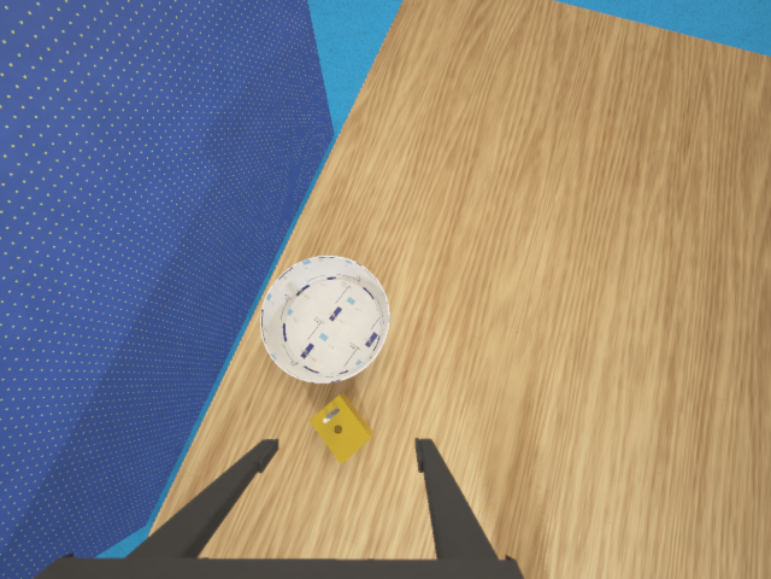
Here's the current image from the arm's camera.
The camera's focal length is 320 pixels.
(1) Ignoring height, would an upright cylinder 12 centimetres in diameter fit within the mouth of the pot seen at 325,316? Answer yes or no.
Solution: Yes.
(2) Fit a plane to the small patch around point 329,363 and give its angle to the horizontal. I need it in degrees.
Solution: Roughly 0 degrees.
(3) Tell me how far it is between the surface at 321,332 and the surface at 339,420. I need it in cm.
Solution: Roughly 14 centimetres.
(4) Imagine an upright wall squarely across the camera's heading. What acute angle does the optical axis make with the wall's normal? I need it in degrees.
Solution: Roughly 75 degrees.
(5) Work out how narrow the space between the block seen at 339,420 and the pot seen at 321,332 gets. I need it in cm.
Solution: Roughly 2 centimetres.
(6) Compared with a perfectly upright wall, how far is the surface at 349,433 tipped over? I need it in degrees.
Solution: Roughly 90 degrees.
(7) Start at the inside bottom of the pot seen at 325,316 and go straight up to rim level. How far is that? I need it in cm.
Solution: Roughly 7 centimetres.
